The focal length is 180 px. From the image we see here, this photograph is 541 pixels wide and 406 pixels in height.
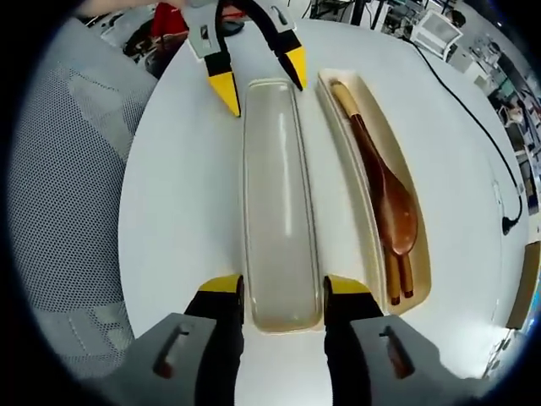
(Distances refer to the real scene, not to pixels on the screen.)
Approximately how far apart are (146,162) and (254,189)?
5.06 inches

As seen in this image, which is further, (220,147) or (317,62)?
(317,62)

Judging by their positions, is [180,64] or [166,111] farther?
[180,64]

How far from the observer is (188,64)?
0.672ft

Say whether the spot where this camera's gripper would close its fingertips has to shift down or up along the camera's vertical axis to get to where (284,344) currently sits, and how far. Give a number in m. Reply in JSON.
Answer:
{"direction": "down", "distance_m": 0.060}

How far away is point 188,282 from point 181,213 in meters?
0.06

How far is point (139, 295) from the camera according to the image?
4.47 inches

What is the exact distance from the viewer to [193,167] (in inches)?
5.80

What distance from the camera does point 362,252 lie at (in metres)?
0.12

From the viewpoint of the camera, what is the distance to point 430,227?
12.7cm

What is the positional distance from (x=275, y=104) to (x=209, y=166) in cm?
8.7

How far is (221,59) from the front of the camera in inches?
4.51

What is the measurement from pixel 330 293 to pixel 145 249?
0.16 meters

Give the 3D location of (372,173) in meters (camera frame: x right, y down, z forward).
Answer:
(0.075, -0.020, 0.129)

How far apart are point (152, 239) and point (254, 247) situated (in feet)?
0.32

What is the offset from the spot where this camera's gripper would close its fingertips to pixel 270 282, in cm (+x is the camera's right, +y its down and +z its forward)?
(-1.7, 0.5, -1.1)

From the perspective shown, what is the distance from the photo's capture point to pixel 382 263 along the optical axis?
102mm

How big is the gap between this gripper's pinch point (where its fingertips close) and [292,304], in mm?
26

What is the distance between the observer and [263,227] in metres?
0.13

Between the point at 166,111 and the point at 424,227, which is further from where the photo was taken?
the point at 166,111

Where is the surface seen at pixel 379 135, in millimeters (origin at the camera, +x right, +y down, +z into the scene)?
(94, -59, 141)

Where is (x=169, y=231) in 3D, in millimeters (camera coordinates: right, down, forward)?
(-94, 28, 132)

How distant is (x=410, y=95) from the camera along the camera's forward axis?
0.586 feet

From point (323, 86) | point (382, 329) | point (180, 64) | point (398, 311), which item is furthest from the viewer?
point (180, 64)

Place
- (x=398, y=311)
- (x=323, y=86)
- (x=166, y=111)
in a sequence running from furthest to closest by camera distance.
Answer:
1. (x=166, y=111)
2. (x=323, y=86)
3. (x=398, y=311)

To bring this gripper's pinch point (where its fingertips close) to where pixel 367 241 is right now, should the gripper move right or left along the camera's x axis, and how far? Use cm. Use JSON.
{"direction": "right", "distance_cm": 5.6}

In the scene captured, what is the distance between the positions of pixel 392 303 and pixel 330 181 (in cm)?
11.5
